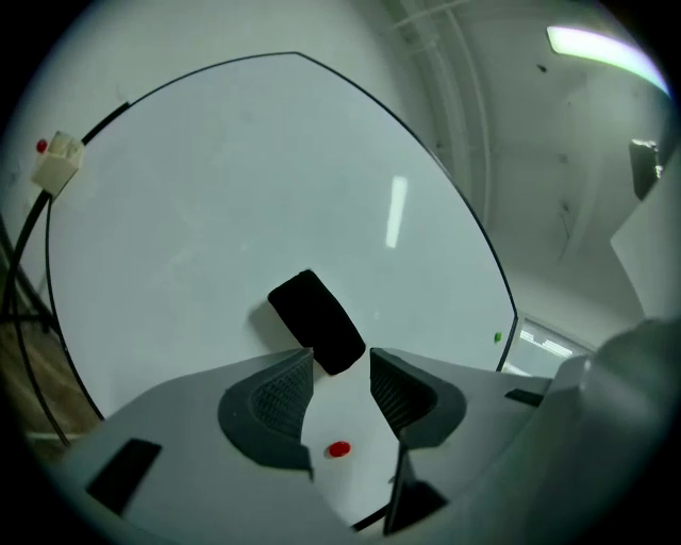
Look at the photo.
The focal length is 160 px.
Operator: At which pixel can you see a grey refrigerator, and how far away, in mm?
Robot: not found
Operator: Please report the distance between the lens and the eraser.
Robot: 152 mm
